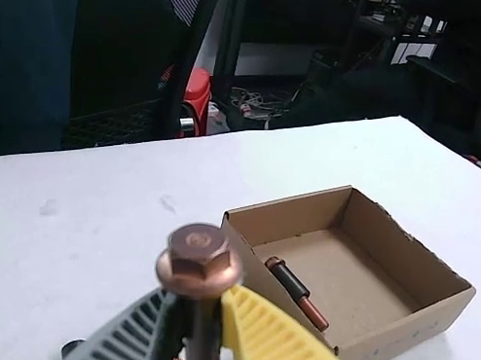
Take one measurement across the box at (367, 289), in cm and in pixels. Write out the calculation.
Physical size ≈ 20.7 cm
Edges: (261, 204), (428, 337)
Size in the image = √((428 − 261)² + (337 − 204)²) = 213 px
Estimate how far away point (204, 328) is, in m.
0.127
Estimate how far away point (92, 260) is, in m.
0.432
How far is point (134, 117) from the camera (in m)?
0.921
